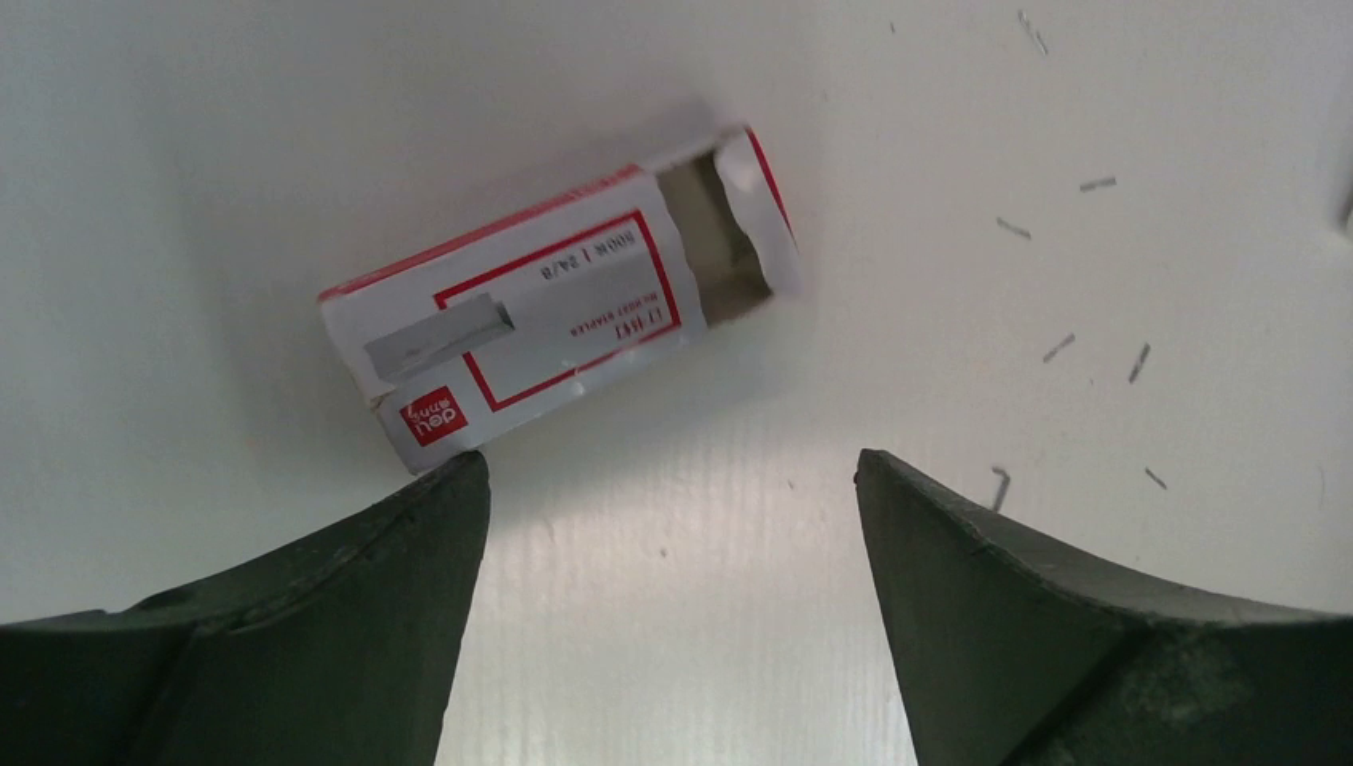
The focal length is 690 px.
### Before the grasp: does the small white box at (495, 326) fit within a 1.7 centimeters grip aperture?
No

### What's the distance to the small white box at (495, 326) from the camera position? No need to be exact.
13 centimeters

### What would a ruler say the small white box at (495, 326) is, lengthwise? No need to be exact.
9 centimeters

